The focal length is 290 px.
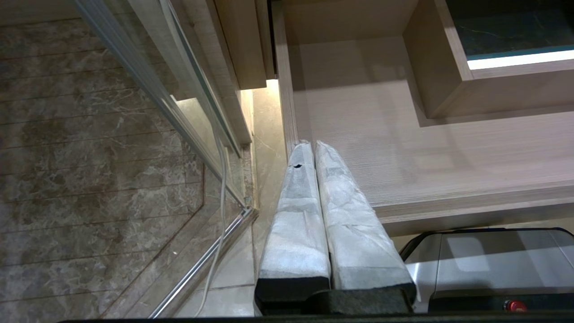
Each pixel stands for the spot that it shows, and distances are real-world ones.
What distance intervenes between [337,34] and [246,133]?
0.302 meters

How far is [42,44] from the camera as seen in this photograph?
900 mm

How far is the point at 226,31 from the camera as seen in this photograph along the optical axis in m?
0.471

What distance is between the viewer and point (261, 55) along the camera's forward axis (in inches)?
20.91

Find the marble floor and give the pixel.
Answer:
[89, 179]

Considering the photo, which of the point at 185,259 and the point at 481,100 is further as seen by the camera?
the point at 185,259

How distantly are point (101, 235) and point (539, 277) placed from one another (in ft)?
2.865

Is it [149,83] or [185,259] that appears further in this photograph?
[185,259]

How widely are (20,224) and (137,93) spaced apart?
0.427 meters

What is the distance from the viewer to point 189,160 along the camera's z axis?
2.511 feet

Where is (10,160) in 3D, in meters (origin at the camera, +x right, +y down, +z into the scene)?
(-0.733, -0.013, 0.763)

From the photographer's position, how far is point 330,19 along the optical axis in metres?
0.525

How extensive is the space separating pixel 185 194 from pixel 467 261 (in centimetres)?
61.5

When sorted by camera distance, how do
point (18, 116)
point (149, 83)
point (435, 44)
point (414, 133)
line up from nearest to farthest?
point (149, 83)
point (435, 44)
point (414, 133)
point (18, 116)

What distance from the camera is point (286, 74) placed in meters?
0.433

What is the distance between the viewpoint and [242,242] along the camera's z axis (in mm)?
700

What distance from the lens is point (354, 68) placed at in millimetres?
565

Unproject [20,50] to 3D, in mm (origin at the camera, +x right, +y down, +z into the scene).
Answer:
(-828, -362, 896)
